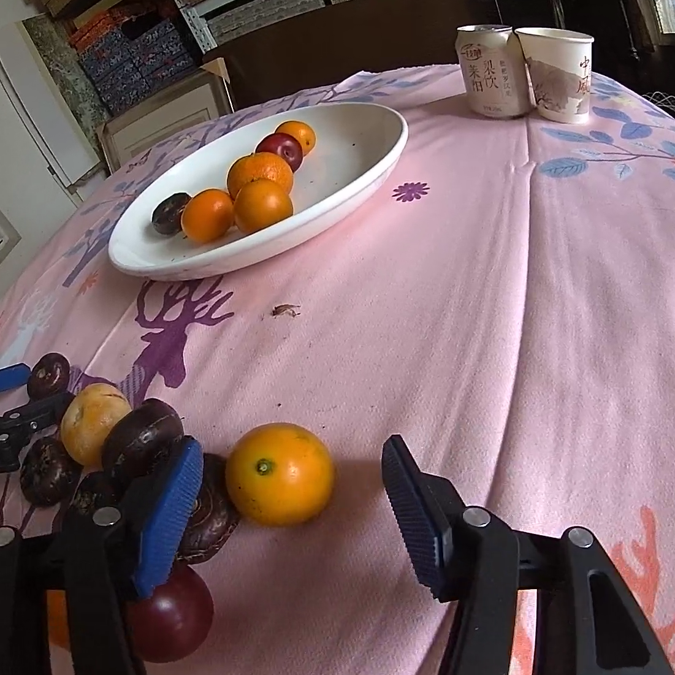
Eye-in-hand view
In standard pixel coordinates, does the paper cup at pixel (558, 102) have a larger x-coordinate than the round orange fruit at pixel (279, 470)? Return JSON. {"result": "yes"}
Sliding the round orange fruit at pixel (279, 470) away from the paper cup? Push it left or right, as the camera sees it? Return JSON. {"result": "left"}
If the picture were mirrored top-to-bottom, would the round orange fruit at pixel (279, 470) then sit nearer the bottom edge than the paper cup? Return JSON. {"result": "no"}
